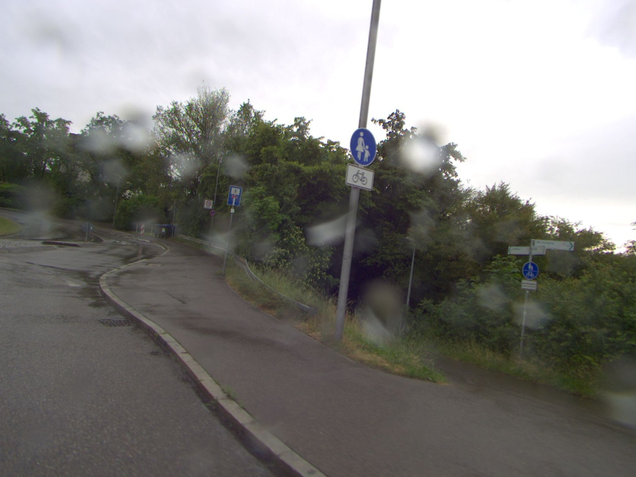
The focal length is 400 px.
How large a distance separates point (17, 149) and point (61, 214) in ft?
70.6

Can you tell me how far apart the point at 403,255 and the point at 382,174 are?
4.19m

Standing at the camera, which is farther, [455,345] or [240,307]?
[455,345]

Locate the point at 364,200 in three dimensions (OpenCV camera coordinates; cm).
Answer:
(204, -163, 1764)

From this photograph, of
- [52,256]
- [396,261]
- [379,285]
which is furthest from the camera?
[379,285]

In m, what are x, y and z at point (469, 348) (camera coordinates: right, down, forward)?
(4.51, 3.15, 11.78)

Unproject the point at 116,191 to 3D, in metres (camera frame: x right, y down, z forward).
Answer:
(-27.57, -6.13, 54.35)

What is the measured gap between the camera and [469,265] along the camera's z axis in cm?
1464

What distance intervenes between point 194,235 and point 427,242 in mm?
26995

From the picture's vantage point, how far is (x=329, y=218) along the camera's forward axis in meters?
18.9

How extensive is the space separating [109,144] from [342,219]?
154 ft

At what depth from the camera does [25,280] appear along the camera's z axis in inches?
356

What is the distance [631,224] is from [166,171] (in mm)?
35042

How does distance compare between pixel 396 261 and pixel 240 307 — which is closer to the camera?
pixel 240 307

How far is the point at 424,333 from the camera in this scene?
45.3ft

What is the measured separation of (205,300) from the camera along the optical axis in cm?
872

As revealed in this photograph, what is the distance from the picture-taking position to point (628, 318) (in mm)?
7979

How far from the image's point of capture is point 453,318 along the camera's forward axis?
491 inches

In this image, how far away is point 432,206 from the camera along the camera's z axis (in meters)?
17.3

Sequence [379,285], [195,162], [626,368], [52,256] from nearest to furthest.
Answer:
[626,368], [52,256], [379,285], [195,162]

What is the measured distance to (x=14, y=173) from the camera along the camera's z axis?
235 ft

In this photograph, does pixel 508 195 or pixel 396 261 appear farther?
pixel 396 261

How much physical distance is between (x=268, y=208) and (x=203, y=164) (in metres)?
28.2
